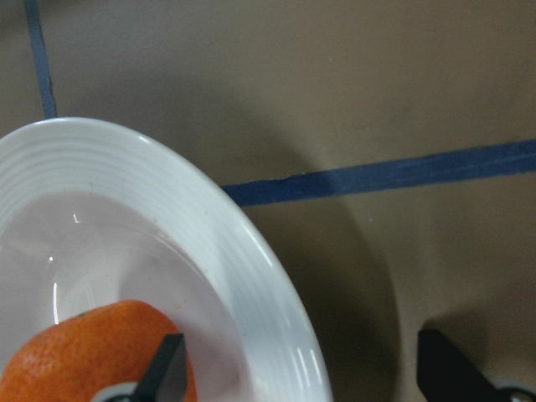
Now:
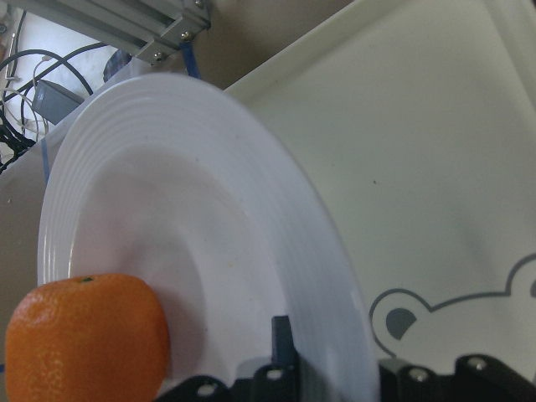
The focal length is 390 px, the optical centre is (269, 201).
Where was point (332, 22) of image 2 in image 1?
out of view
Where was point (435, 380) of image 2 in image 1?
on the gripper
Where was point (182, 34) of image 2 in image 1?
out of view
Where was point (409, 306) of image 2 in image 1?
out of view
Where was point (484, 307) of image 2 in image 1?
out of view
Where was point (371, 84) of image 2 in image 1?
out of view
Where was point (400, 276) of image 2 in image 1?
out of view
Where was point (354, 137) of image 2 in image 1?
out of view
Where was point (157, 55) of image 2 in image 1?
out of view
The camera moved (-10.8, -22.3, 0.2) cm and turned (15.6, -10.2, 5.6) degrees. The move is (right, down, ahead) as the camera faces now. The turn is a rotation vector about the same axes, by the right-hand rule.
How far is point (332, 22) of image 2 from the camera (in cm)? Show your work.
Match in image 1: out of view, so can't triangulate
Depth: about 22.6 cm
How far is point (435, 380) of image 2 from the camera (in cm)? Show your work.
Match in image 1: it moves with the camera, so can't triangulate
Depth: about 10.7 cm
